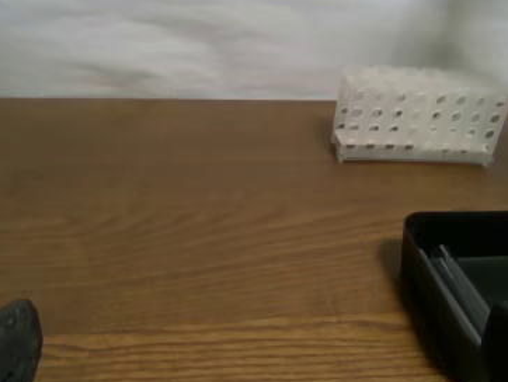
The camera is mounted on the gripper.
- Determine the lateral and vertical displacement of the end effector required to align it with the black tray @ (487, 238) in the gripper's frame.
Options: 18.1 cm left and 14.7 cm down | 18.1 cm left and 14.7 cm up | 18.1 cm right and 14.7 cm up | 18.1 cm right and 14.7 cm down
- 18.1 cm right and 14.7 cm down
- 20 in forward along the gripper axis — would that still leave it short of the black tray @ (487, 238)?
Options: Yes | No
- No
